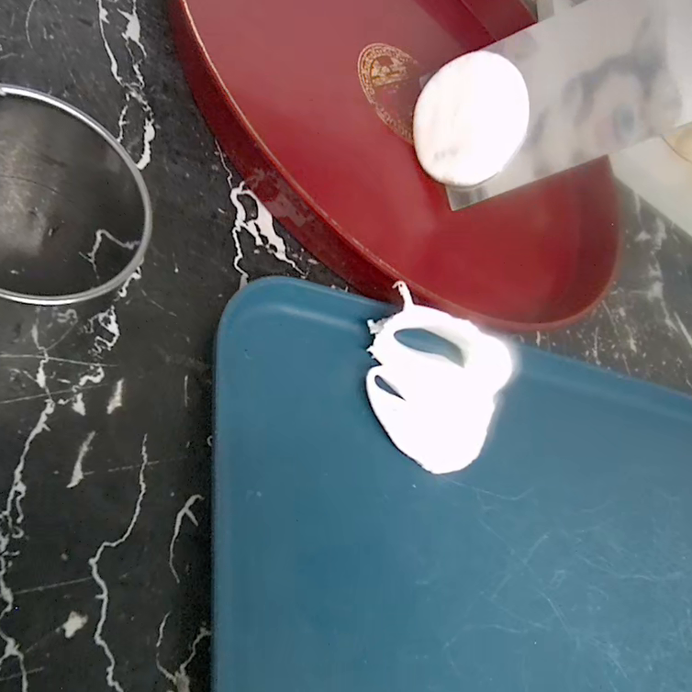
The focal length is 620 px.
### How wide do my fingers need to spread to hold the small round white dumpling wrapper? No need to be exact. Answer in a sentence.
The real-world width of the small round white dumpling wrapper is close to 6 cm.

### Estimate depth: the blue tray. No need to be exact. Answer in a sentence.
The camera is separated from the blue tray by 24 cm.

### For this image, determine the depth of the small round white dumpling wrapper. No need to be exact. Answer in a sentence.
In camera coordinates, the small round white dumpling wrapper has a depth of 33 cm.

